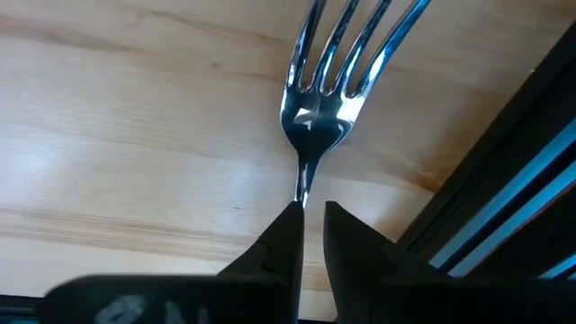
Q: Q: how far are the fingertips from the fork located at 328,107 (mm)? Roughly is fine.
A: 40
